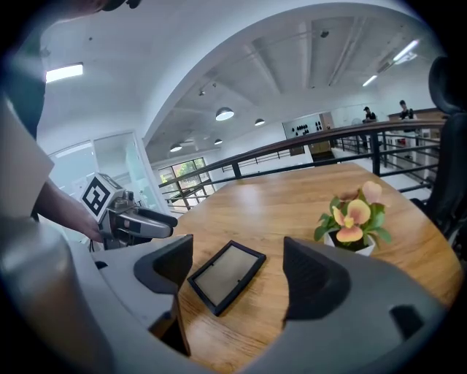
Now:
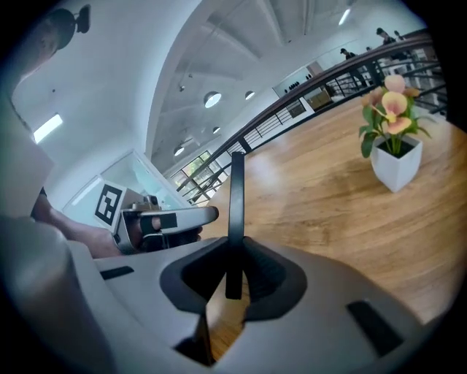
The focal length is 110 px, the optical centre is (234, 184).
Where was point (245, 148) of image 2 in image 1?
[236, 173]
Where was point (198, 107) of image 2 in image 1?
[209, 115]
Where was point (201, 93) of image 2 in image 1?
[217, 104]
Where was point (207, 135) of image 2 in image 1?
[208, 144]
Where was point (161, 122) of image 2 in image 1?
[170, 115]
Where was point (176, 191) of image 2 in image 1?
[158, 186]
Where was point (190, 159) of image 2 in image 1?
[183, 159]
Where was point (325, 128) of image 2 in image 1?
[309, 184]
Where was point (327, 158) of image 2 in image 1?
[295, 218]
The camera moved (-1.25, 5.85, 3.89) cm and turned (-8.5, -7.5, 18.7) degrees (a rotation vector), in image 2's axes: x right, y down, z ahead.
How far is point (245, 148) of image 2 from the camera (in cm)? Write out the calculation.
In image 1: (236, 173)
Lens distortion: small
Without the rotation = (236, 173) rotated by (8.5, 7.5, -18.7) degrees = (244, 154)
Parallax in y = 154 - 148 = 6 px, too small to triangulate
Depth ≈ 109.3 cm
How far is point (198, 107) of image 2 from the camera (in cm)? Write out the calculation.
In image 1: (209, 115)
Lens distortion: too large to triangulate
Depth ≈ 396.5 cm
